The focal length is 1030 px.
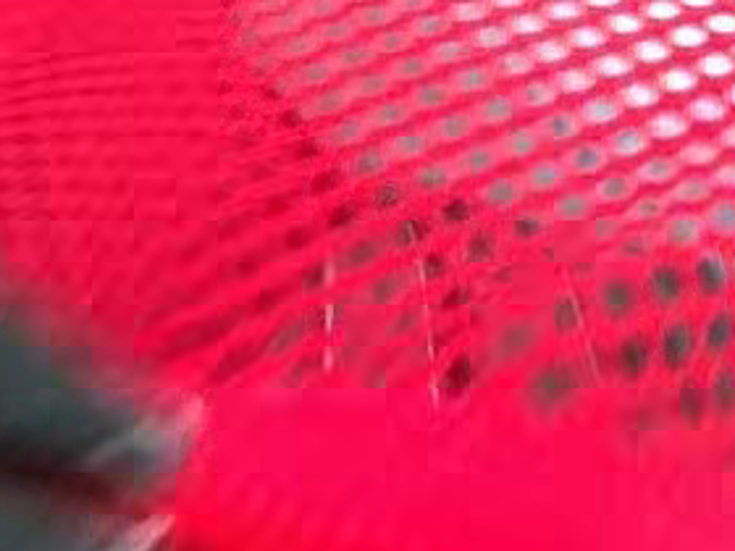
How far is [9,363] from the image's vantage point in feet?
0.18

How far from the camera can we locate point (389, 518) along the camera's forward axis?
5.9 centimetres

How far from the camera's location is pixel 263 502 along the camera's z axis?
2.43 inches

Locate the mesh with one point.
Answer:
[591, 153]

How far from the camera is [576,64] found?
98mm
